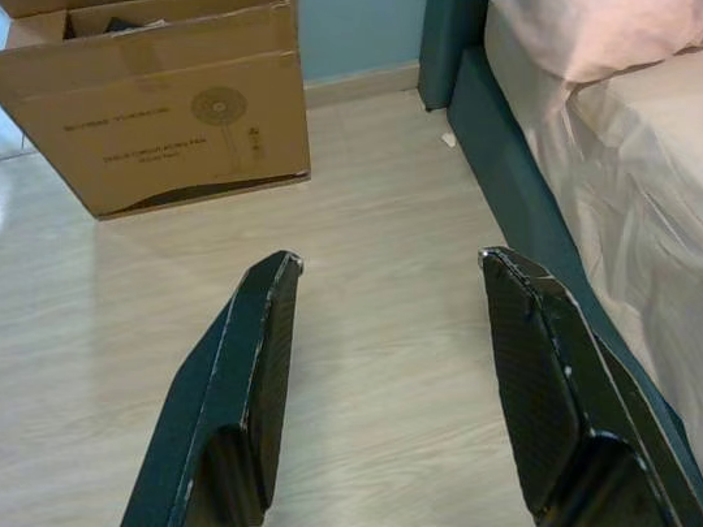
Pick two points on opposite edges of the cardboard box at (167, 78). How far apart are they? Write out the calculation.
Actual size ≈ 41.3 cm
Edge pixels: (1, 105), (298, 58)
Size in pixels = sqrt((298 - 1)^2 + (105 - 58)^2) = 301 px
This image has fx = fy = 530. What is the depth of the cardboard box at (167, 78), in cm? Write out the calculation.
Depth = focal length * actual size / size in pixels = 530 * 41.3 / 301 = 72.7 cm
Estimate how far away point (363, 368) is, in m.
0.84
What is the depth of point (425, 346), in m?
0.86
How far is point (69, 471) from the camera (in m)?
0.77
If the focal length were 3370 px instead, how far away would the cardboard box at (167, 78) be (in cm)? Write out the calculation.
Depth = focal length * actual size / size in pixels = 3370 * 41.3 / 301 = 462.4 cm
